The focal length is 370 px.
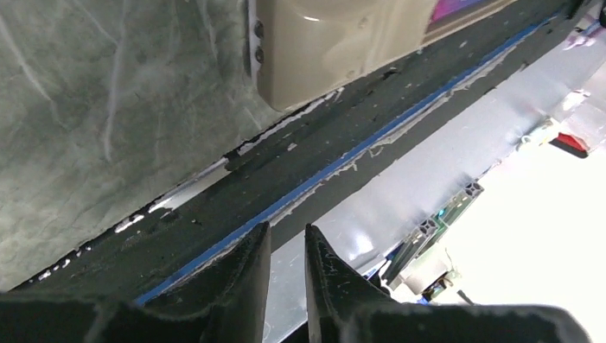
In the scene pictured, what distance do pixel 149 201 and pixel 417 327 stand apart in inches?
4.79

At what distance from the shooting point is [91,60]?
3.36 inches

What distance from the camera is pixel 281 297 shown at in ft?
1.21

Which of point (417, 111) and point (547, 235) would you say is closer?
point (417, 111)

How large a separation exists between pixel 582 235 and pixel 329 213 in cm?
85.9

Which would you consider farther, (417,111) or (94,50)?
(417,111)

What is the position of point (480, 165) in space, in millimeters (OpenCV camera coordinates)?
(285, -9, 600)

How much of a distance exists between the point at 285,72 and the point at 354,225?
25.6 cm

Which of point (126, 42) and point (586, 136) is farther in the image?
point (586, 136)

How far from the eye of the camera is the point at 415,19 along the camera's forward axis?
11.8 cm

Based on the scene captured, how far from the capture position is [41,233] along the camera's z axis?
0.370 feet

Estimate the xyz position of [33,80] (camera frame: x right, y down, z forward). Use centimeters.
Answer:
(-5.8, -1.9, 8.0)

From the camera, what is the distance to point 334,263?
0.327 feet

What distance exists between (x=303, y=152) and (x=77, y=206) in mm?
99

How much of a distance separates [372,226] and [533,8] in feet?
0.79

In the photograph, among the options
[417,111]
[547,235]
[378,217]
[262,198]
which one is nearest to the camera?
[262,198]

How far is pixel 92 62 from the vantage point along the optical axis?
0.282 ft

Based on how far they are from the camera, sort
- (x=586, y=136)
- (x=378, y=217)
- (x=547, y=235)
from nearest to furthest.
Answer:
1. (x=378, y=217)
2. (x=586, y=136)
3. (x=547, y=235)

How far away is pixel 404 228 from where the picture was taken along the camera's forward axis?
57.0 cm

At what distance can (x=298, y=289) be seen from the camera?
388 millimetres

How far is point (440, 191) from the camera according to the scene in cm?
53.9

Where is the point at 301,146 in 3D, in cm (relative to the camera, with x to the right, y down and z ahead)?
(-0.1, -1.2, 17.6)

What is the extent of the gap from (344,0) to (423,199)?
42.3 cm
